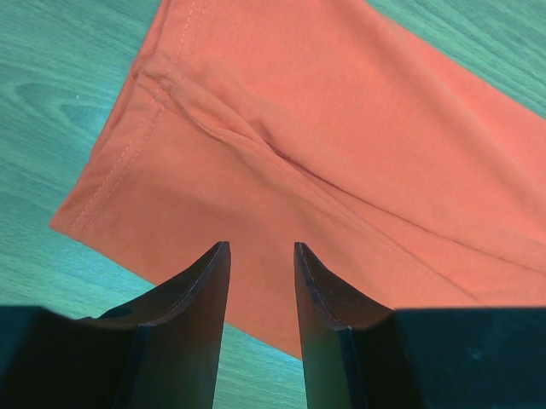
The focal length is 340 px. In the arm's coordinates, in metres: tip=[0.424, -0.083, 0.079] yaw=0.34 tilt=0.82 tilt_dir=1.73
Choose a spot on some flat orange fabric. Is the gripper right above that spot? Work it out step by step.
Flat orange fabric: at (341, 153)
Where the gripper would land: (246, 232)
Offset right in the image ~ 0.061 m
Offset up in the image ~ 0.049 m
Image right, in the arm's axes = (cos(yaw), sin(yaw)) = (cos(0.34), sin(0.34)) = (0.943, 0.333)
Image up, in the arm's axes = (-sin(yaw), cos(yaw)) = (-0.333, 0.943)
Move = offset right * image right + offset up * image up = 0.061 * (0.943, 0.333) + 0.049 * (-0.333, 0.943) = (0.041, 0.067) m
New position = tip + move = (0.424, -0.083) + (0.041, 0.067) = (0.465, -0.016) m
Length of the move = sqrt(0.041**2 + 0.067**2) = 0.079 m
Lined up (within 0.02 m)? 0.079 >= 0.02, so no
